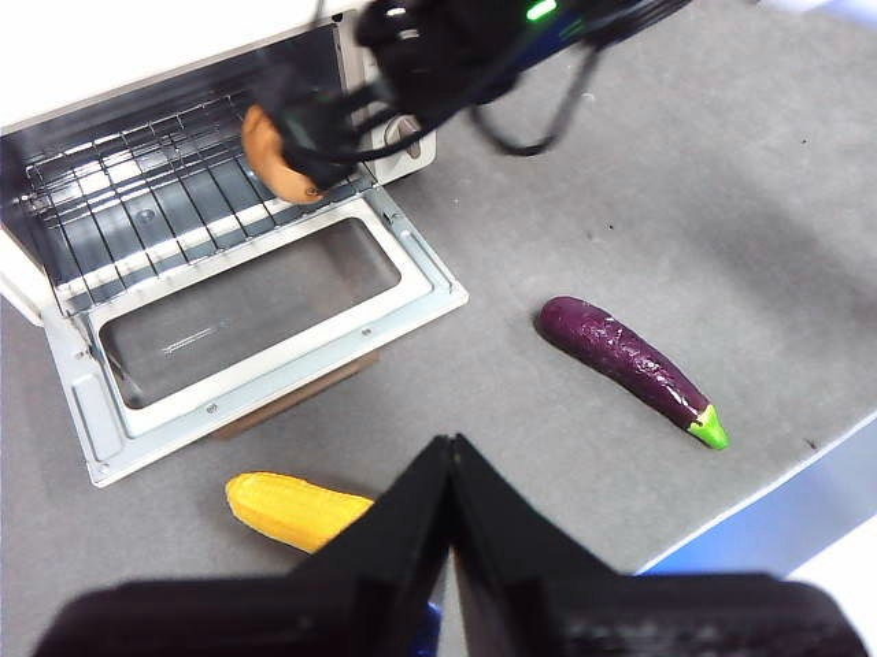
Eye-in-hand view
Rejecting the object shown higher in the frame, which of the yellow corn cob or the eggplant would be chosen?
the yellow corn cob
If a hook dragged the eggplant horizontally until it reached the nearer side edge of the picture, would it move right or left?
right
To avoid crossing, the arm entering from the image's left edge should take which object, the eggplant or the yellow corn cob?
the yellow corn cob
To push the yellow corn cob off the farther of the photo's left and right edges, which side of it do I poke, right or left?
left
